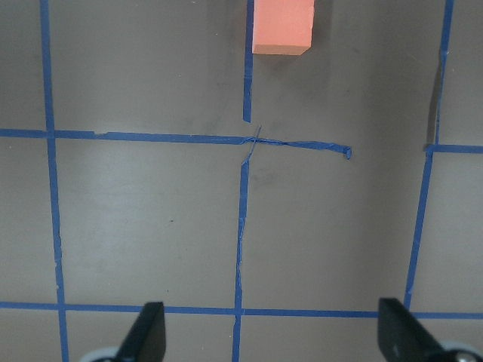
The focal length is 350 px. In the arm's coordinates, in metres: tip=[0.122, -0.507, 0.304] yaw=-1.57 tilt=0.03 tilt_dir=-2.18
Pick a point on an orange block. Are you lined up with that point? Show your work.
Orange block: pixel (282, 22)
Spot straight below the gripper: (247, 197)
Offset right in the picture ≈ 0.037 m
Offset up in the picture ≈ 0.195 m
Picture right, in the arm's axes = (cos(yaw), sin(yaw)) = (cos(-1.57), sin(-1.57)) = (0.001, -1.000)
Picture up, in the arm's axes = (-sin(yaw), cos(yaw)) = (1.000, 0.001)
Move = offset right · picture right + offset up · picture up = 0.037 · (0.001, -1.000) + 0.195 · (1.000, 0.001) = (0.195, -0.037) m
Goal = tip + move = (0.122, -0.507) + (0.195, -0.037) = (0.317, -0.544) m
Distance to move = √(0.195² + (-0.037)²) = 0.198 m
Lined up (within 0.02 m)? 0.198 ≥ 0.02, so no
